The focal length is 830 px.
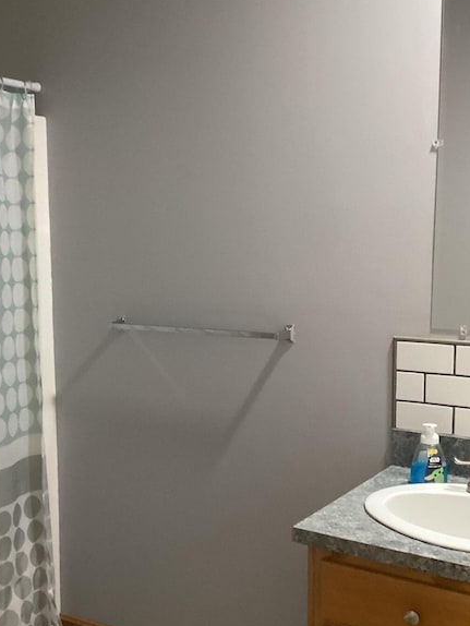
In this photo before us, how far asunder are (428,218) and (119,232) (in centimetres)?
98

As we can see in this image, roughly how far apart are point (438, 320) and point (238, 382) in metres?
0.61

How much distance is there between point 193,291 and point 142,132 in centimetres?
50

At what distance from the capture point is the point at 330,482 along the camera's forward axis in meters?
2.28

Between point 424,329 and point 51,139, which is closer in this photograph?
point 424,329

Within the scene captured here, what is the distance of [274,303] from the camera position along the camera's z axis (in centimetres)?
233

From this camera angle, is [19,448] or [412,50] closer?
[412,50]

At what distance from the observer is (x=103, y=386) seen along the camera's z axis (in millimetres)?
2679

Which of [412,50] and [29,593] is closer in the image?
[412,50]

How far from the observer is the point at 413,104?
2076mm

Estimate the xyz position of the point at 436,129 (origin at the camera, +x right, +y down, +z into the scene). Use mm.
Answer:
(486, -441, 2050)

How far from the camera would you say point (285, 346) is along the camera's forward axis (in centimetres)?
232

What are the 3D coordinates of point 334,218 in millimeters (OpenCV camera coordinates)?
(260, -247, 2214)

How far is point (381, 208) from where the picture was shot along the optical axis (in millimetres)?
2144

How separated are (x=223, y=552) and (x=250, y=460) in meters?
0.31

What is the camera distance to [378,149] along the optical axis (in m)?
2.14

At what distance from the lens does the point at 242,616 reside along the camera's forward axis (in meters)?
2.46

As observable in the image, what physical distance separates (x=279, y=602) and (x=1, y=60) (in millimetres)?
1941

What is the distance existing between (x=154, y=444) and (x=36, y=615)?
2.48ft

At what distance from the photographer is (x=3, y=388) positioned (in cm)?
257

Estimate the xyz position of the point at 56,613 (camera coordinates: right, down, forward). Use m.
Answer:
(-0.61, 1.03, 2.79)
